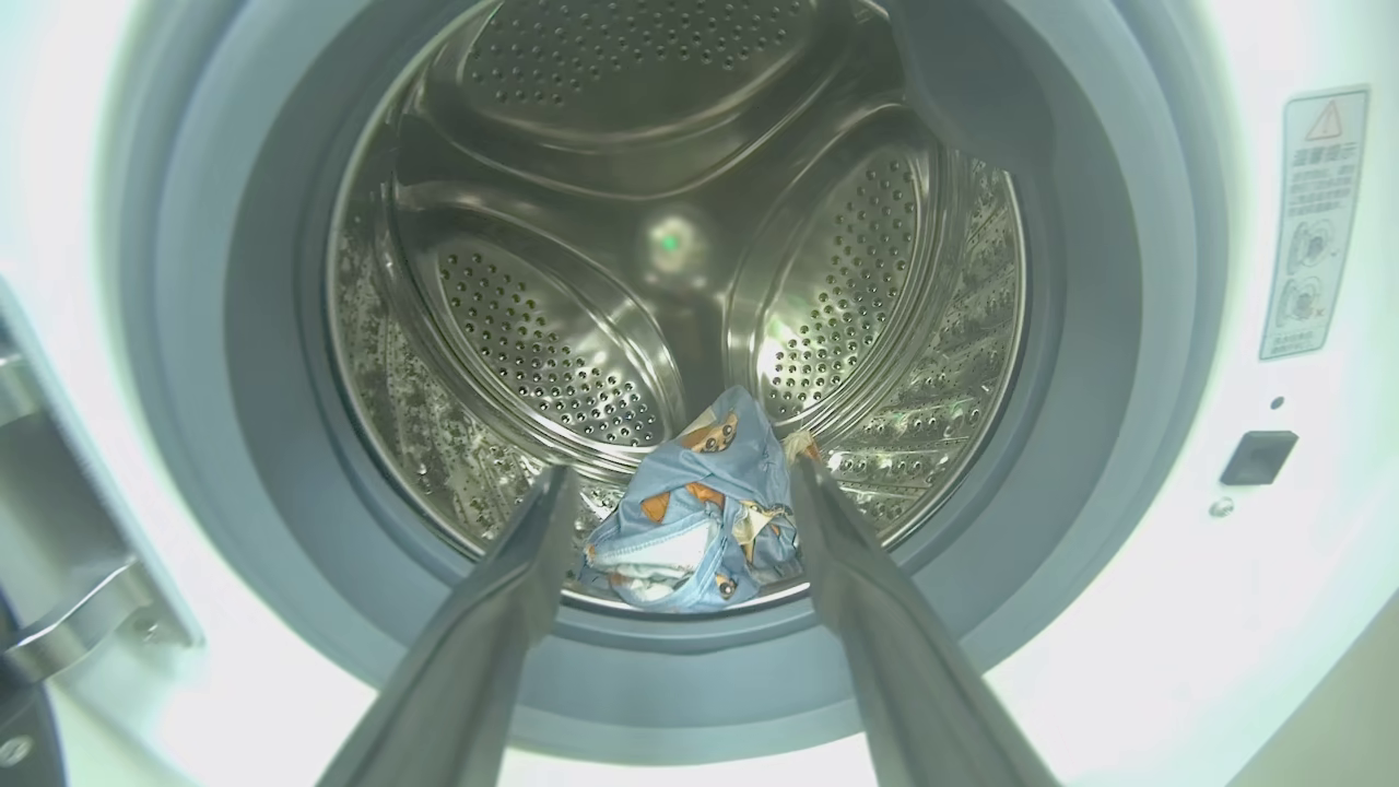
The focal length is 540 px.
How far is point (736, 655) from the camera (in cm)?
26.6
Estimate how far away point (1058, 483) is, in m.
0.204
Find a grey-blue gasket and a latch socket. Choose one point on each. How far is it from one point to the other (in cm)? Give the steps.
Grey-blue gasket: at (220, 437), depth ≈ 14.8 cm
Latch socket: at (1257, 458), depth ≈ 18.7 cm
Gap across the image ≈ 34.2 cm
Depth gap = 18.7 - 14.8 = 3.9 cm
Total distance = √(gap across the image² + depth gap²) = √(34.2² + 3.9²) = 34.4 cm
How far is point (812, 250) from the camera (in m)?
0.455
